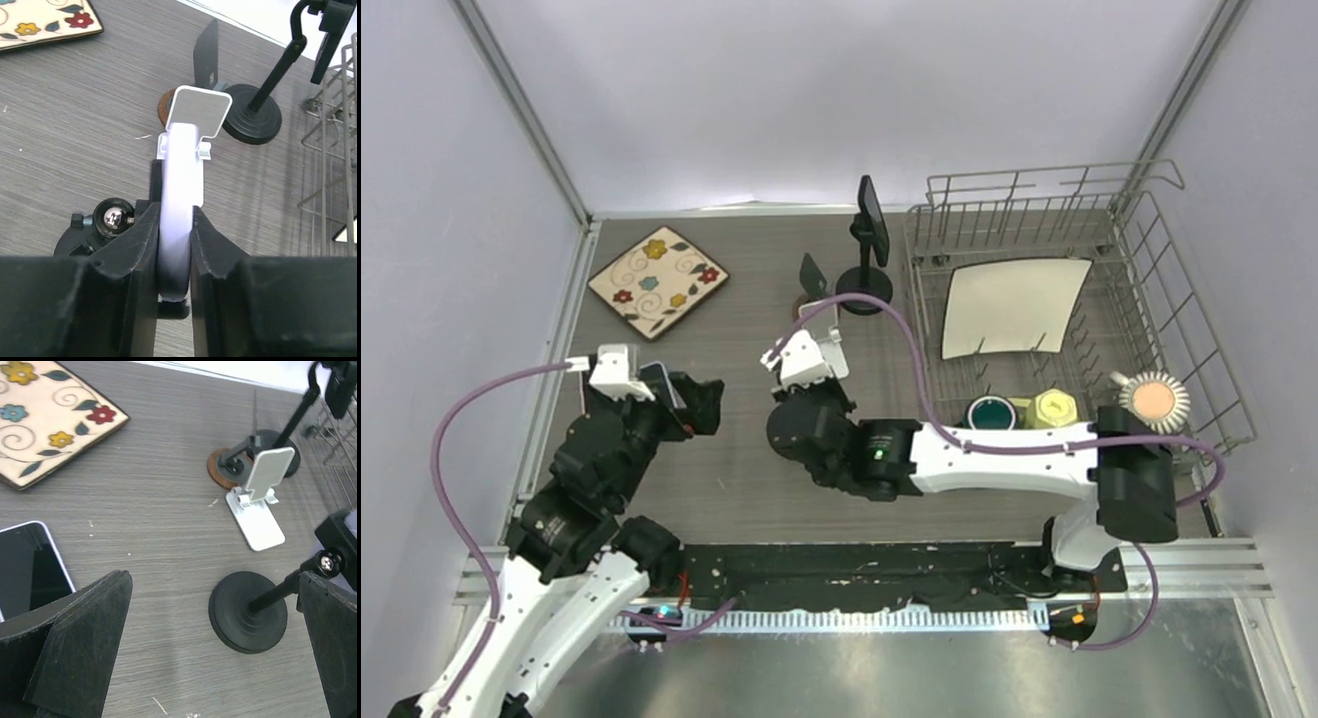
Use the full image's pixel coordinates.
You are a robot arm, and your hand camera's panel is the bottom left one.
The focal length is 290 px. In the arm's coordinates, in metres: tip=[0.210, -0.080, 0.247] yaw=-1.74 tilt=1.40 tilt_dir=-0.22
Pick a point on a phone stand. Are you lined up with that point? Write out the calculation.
Phone stand: pixel (248, 617)
Going straight down, the gripper lands at: (158, 649)
Offset right in the image: about 0.111 m
Offset up in the image: about 0.042 m
Image right, in the arm's axes = (cos(yaw), sin(yaw)) = (cos(-1.74), sin(-1.74)) = (-0.168, -0.986)
Image up, in the arm's axes = (-sin(yaw), cos(yaw)) = (0.986, -0.168)
Move = offset right * image right + offset up * image up = 0.111 * (-0.168, -0.986) + 0.042 * (0.986, -0.168) = (0.023, -0.117) m
Target = tip + move = (0.210, -0.080) + (0.023, -0.117) = (0.233, -0.197) m
Distance to move = sqrt(0.023^2 + (-0.117)^2) = 0.119 m
Lined up (within 0.02 m)? 0.119 >= 0.02, so no
